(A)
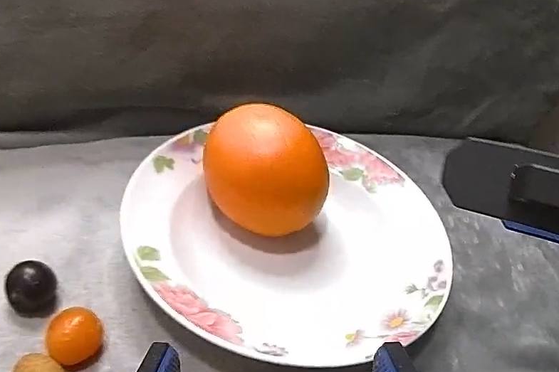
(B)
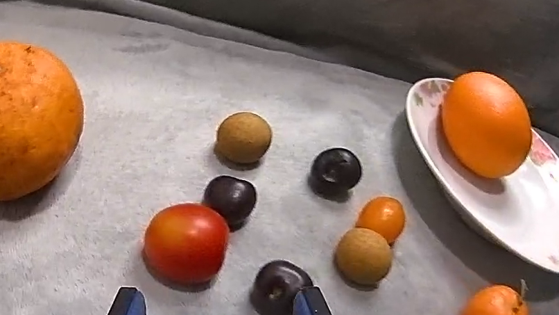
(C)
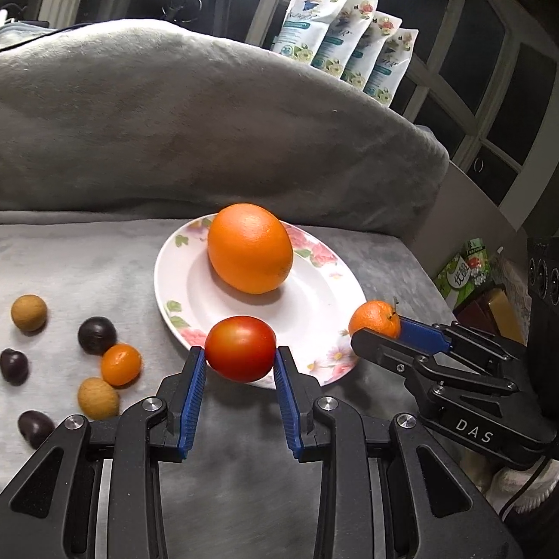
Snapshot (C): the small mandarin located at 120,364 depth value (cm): 14
